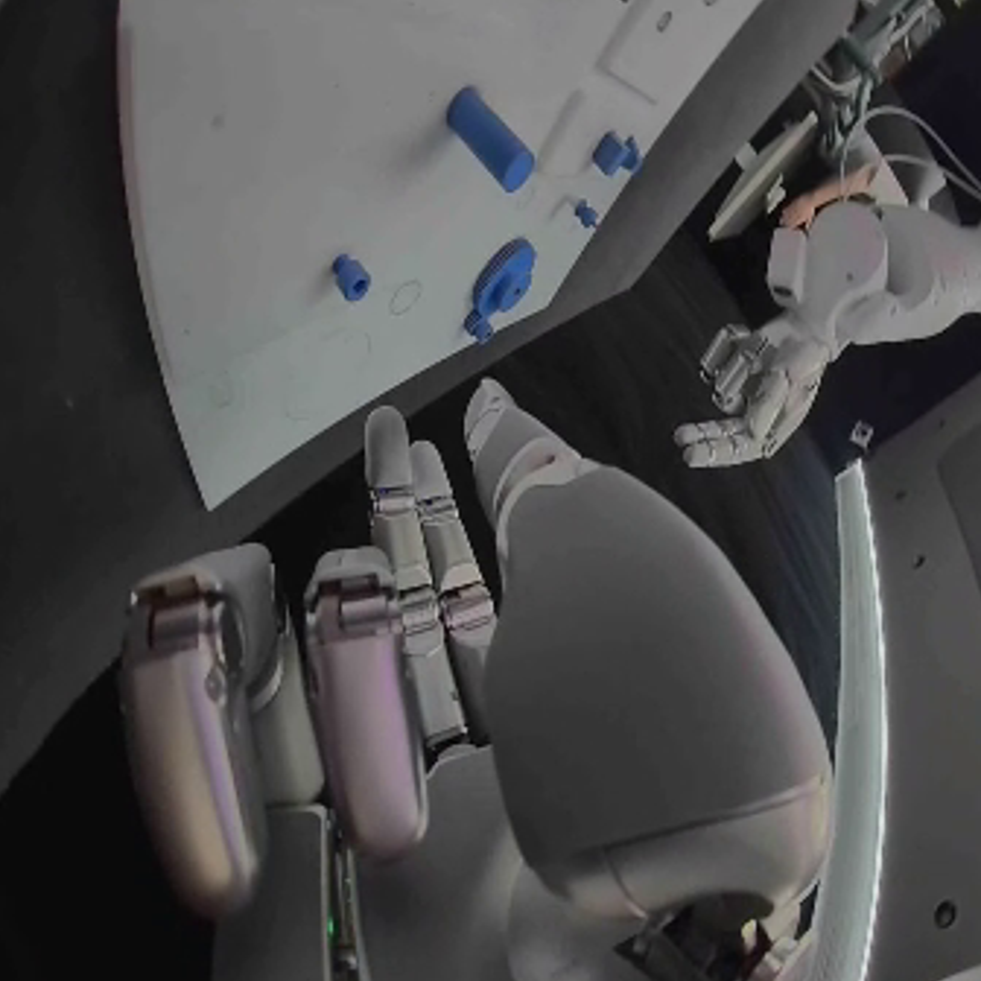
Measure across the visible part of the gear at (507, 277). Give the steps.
True size ≈ 5.9 cm
Edge pixels: (475, 311), (532, 253)
Size in pixels = sqrt((532 - 475)^2 + (311 - 253)^2) = 81 px
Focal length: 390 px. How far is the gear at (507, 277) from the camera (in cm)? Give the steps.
Depth = focal length * true size / size in pixels = 390 * 5.9 / 81 = 28.4 cm
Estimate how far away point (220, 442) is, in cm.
15.8
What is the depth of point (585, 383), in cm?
109.8
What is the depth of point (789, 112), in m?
1.097
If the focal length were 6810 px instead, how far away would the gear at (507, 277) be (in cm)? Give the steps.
Depth = focal length * true size / size in pixels = 6810 * 5.9 / 81 = 496.0 cm
